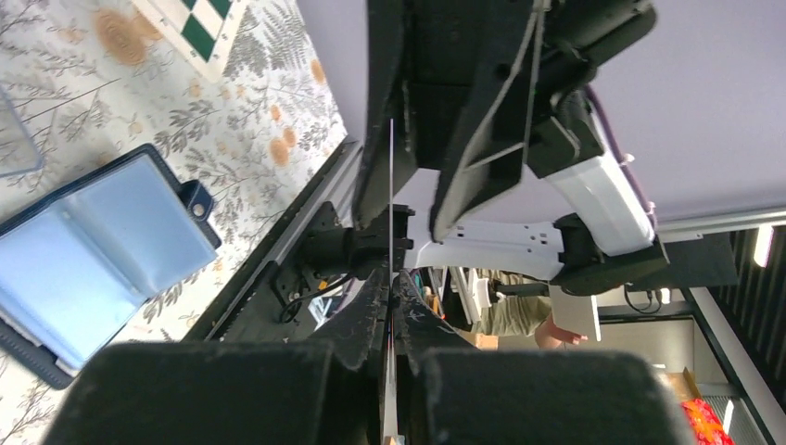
The blue wallet at (x=116, y=236) — how far ahead of the fingertips along the approach axis (millimeters)? A rough figure will do.

100mm.

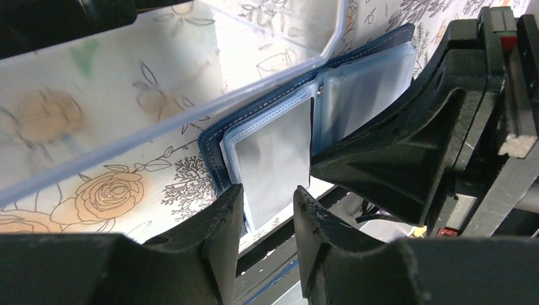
The wallet at (x=259, y=145) — how far ahead of the fingertips along the approach axis (millimeters)? A rough figure will do.

18mm.

